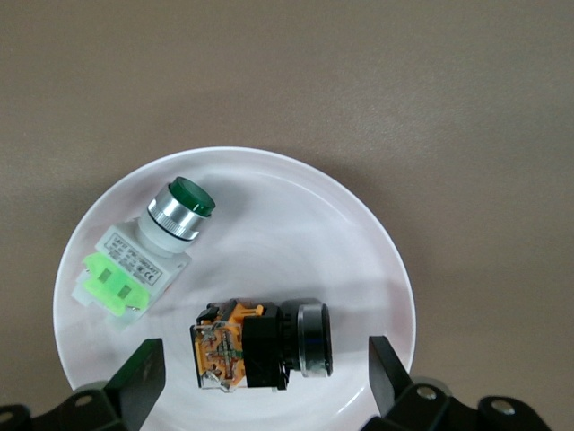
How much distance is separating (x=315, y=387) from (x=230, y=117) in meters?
0.16

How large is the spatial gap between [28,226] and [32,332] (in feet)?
0.21

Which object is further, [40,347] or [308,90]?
[40,347]

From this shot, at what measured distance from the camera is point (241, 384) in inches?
6.63

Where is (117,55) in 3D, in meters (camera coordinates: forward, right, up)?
(0.176, -0.088, 0.082)

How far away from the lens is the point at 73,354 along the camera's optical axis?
0.605 feet

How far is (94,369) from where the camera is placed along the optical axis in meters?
0.19

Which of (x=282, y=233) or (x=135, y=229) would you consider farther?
(x=282, y=233)

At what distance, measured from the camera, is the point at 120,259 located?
16.0cm

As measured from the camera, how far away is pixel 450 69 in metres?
0.17

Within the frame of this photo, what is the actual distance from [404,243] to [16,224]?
214 mm

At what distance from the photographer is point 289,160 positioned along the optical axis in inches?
6.50

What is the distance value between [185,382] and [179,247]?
8.9 centimetres

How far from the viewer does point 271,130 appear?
0.18 m

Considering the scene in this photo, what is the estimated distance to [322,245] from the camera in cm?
18.3

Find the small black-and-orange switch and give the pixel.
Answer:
(262, 345)

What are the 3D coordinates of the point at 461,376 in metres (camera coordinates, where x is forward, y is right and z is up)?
(0.194, 0.097, -0.090)
